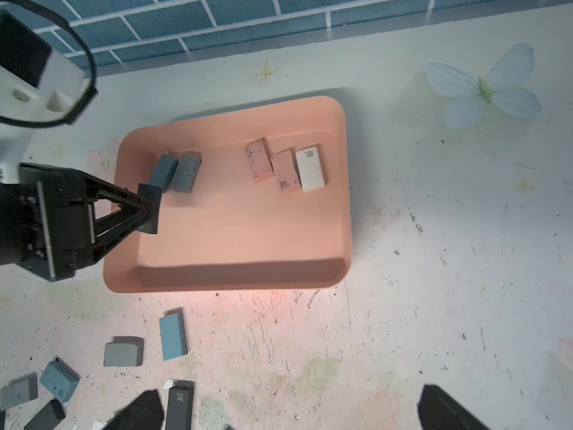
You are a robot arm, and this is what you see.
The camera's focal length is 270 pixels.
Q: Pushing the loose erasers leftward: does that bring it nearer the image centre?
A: no
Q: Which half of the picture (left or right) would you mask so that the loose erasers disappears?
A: left
